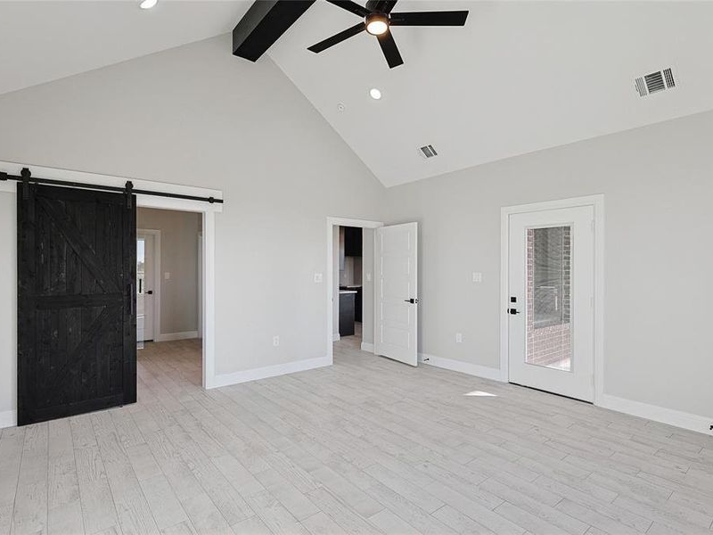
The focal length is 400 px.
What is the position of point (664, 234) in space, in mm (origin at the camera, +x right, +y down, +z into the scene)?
(2817, -298, 3670)

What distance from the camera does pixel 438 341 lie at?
18.6ft

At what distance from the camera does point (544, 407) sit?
4.05 meters

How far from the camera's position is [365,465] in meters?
2.85

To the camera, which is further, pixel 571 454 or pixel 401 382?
pixel 401 382

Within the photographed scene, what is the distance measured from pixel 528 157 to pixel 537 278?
55.9 inches

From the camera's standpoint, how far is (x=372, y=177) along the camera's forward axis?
6338 millimetres

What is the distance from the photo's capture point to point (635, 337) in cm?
385

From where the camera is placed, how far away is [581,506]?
7.81 ft

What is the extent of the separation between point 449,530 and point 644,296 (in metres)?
2.98

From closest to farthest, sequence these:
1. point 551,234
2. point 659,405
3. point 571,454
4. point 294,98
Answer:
point 571,454 → point 659,405 → point 551,234 → point 294,98

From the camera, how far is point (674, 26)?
2.95 m

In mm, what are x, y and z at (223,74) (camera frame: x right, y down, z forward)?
(-1567, -2271, 4679)

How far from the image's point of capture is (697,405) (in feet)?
11.4

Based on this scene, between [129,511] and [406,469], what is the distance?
1.74m

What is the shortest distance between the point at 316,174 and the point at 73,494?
435cm

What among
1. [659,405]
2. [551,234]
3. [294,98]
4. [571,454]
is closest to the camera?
[571,454]

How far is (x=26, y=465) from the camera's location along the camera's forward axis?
2812 millimetres

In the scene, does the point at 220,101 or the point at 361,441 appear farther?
the point at 220,101

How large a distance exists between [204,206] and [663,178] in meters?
4.64

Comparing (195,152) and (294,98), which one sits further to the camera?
(294,98)

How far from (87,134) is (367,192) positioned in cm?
370

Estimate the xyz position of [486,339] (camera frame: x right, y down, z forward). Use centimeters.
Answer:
(165, 91, 508)
